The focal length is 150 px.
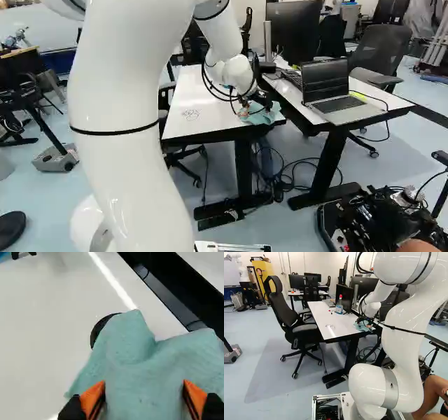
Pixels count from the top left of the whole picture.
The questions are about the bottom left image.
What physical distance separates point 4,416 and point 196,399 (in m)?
0.249

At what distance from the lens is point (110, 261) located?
0.318 metres

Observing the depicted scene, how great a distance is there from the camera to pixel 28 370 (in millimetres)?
245

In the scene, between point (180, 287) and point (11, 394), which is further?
point (180, 287)

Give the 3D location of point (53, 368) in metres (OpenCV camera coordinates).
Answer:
(-0.085, 0.049, 0.239)

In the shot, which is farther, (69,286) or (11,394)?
(69,286)

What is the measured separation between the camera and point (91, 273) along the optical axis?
31.1 centimetres

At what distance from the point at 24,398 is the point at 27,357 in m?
0.061

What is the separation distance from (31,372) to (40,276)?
185 millimetres

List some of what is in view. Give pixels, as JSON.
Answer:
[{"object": "green towel", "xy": [146, 417]}]

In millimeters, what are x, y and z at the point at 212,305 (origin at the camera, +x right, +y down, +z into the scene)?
(184, -58, 259)

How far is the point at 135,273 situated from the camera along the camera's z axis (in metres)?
0.296

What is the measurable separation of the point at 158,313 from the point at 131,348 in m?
0.109

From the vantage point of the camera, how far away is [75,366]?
0.234 m

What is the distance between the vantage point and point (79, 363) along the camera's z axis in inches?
9.26

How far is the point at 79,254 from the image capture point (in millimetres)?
338

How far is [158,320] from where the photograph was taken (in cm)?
24.3

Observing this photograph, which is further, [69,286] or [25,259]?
[25,259]
